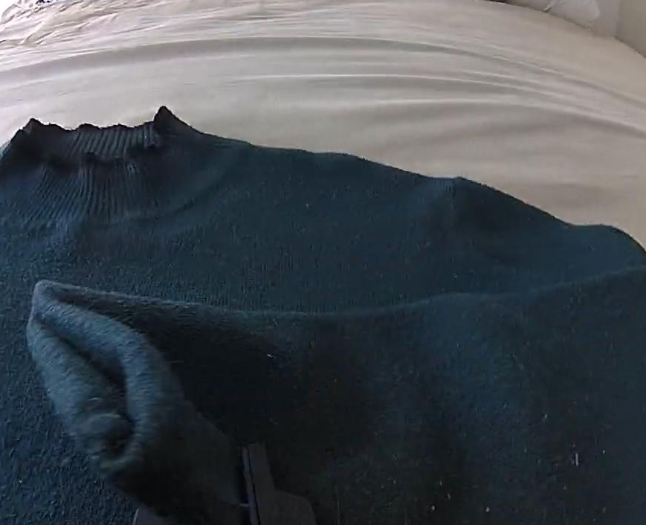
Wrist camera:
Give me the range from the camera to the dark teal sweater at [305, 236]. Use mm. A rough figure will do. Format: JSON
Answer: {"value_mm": 235}
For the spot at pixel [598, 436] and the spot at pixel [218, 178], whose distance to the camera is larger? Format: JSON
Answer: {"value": "spot at pixel [218, 178]"}
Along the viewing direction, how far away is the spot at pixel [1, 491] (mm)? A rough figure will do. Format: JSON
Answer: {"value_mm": 122}
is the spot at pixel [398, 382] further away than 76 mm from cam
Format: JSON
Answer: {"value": true}
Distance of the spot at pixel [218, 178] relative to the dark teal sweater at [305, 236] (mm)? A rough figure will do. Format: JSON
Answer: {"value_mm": 69}
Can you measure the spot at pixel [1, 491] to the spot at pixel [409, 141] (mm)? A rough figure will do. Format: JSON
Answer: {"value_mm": 309}
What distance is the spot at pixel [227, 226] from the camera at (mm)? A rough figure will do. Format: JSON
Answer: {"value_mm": 238}
